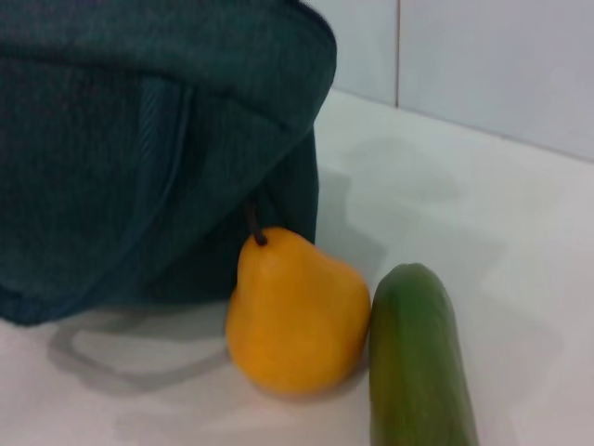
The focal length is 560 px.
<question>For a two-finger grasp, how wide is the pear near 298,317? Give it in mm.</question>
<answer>65 millimetres</answer>
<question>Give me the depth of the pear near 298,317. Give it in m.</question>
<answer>0.245 metres</answer>
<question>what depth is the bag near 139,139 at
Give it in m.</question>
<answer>0.193 metres</answer>
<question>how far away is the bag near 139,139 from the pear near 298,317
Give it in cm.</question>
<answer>10.2 centimetres</answer>
